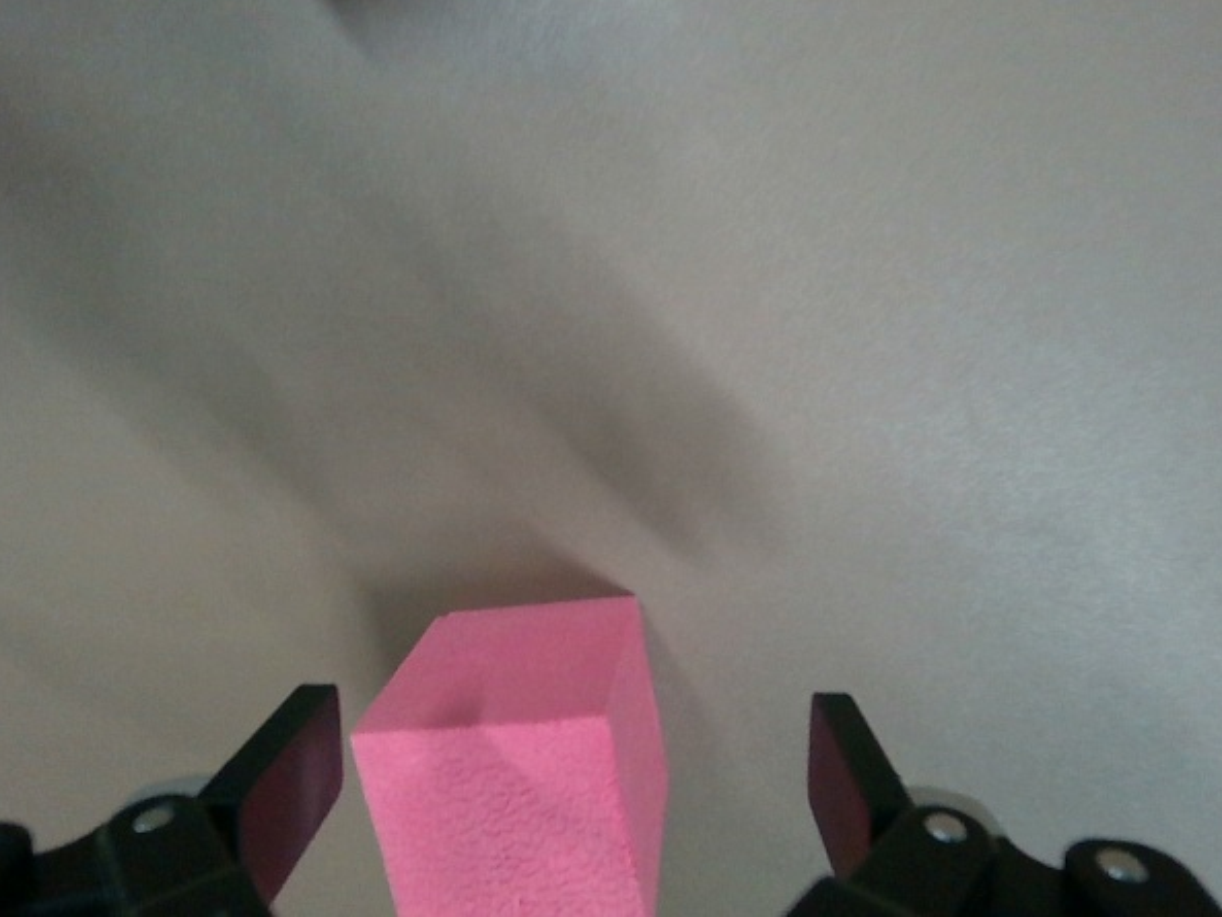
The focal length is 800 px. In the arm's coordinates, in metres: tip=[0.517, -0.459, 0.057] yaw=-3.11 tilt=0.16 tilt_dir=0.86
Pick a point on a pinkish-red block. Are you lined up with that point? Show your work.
Pinkish-red block: at (518, 773)
Where the gripper would land: (583, 709)
Gap right in the picture ≈ -0.014 m
Gap up in the picture ≈ -0.014 m
Picture right, in the arm's axes = (cos(yaw), sin(yaw)) = (cos(-3.11), sin(-3.11)) = (-1.000, -0.032)
Picture up, in the arm's axes = (-sin(yaw), cos(yaw)) = (0.032, -1.000)
Move = gap right × picture right + gap up × picture up = -0.014 × (-1.000, -0.032) + (-0.014) × (0.032, -1.000) = (0.014, 0.014) m
Target = tip + move = (0.517, -0.459) + (0.014, 0.014) = (0.531, -0.445) m
Distance to move = √(0.014² + 0.014²) = 0.01980 m
Lined up (within 0.02 m)? 0.01980 < 0.02, so yes
